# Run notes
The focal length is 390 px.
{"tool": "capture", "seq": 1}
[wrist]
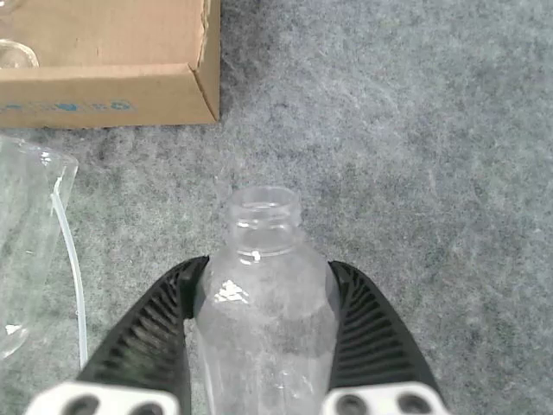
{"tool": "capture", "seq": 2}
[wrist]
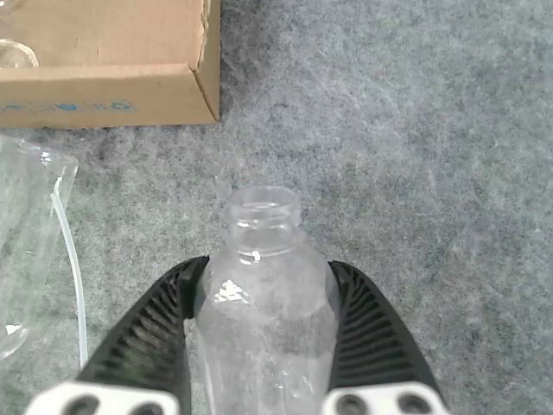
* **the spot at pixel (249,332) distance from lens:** 120 millimetres
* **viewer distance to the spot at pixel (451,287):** 177 millimetres
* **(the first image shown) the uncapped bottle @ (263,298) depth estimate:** 122 millimetres
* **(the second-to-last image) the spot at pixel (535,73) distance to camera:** 188 millimetres
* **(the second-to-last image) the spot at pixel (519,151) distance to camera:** 183 millimetres
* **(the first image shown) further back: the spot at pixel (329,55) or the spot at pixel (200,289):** The spot at pixel (329,55)
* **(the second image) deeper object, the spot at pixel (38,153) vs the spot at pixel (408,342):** The spot at pixel (38,153)
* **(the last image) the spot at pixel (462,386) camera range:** 172 millimetres
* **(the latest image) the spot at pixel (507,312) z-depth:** 174 millimetres
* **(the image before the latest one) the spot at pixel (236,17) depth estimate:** 200 millimetres
